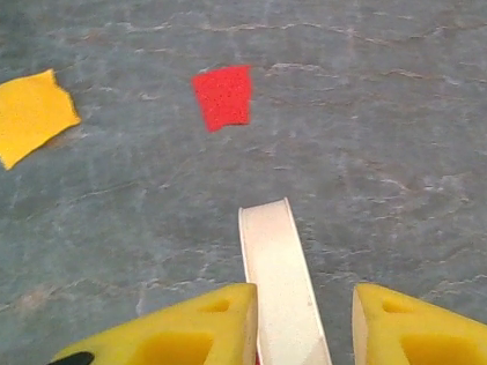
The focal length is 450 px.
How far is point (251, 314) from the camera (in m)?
0.084
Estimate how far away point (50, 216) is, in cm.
27.2
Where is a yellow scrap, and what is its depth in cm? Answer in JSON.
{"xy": [21, 116], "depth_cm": 30.2}
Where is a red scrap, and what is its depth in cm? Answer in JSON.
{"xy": [221, 96], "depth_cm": 31.4}
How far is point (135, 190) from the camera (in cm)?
28.1
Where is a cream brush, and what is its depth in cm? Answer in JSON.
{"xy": [279, 277], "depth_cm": 16.2}
